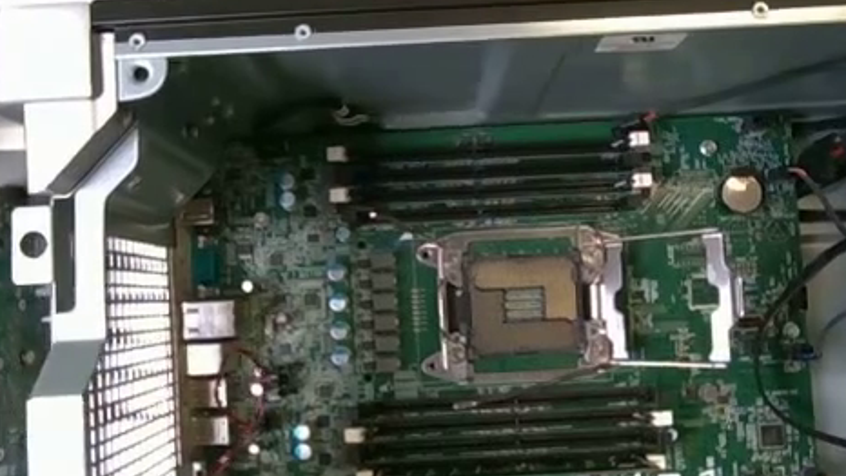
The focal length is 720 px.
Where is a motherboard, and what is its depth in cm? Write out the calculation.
Location: (469, 342)
Edge pixels: (193, 415), (759, 401)
Size in pixels = √((759 - 193)² + (415 - 401)²) = 566 px
Actual size ≈ 27.7 cm
Distance = focal length · actual size / size in pixels = 720 · 27.7 / 566 = 35.2 cm
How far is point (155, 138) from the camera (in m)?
0.242
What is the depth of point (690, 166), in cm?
35.8
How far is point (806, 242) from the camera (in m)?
0.358
